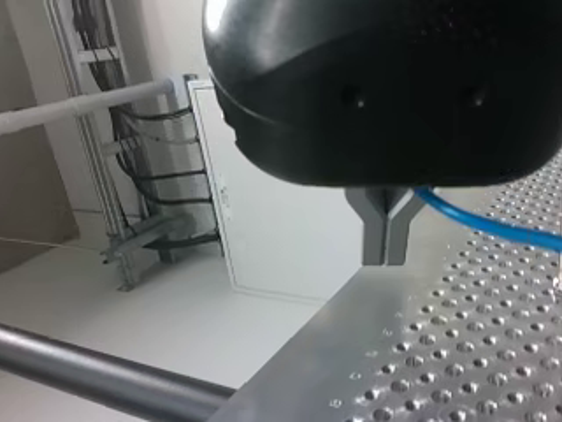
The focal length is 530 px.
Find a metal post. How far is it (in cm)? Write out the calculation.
Location: (151, 392)
Opposite edges: (87, 397), (99, 351)
Apparent size = √((99 − 87)² + (397 − 351)²) = 48 px
Actual size ≈ 2.9 cm
Distance from the camera = focal length × actual size / apparent size = 530 × 2.9 / 48 = 32.0 cm
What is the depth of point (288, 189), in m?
1.555
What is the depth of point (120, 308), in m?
1.821
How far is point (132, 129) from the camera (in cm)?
189.5
